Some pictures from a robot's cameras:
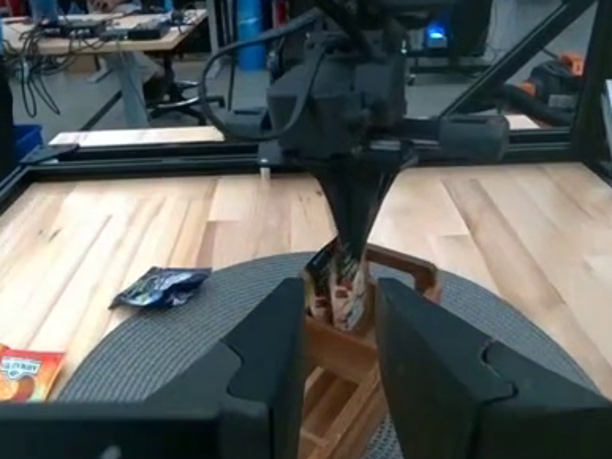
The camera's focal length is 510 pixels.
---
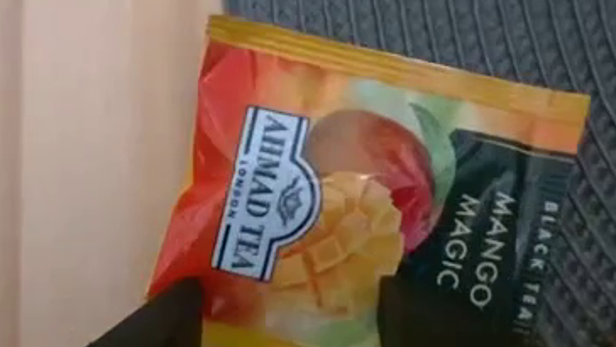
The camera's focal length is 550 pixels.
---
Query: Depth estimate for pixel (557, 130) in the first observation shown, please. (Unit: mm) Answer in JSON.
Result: {"result_mm": 703}
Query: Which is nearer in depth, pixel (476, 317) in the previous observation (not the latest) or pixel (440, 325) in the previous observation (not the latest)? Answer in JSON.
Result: {"result": "pixel (440, 325) in the previous observation (not the latest)"}
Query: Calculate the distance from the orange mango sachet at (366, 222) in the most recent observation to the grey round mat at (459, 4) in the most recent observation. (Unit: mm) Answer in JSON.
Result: {"result_mm": 49}
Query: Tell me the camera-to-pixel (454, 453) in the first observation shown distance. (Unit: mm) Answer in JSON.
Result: {"result_mm": 68}
